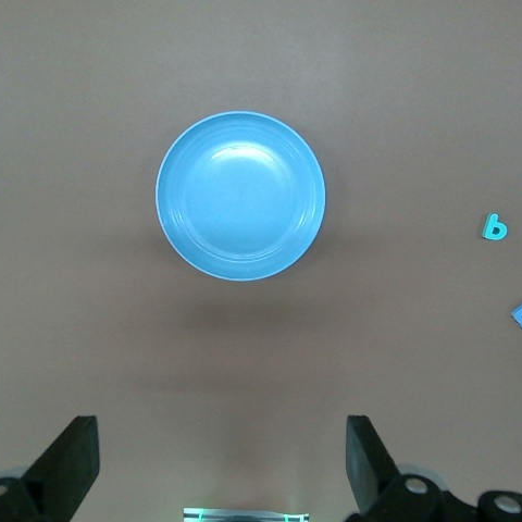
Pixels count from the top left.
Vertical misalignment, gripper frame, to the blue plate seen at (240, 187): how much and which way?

I'd say 12.5 cm up.

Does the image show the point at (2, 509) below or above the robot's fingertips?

In the image, the point at (2, 509) is below the robot's fingertips.

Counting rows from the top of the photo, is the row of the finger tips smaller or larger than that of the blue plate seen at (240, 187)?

The row number is larger for the finger tips.

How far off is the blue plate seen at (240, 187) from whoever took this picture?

About 50.6 cm from the camera.

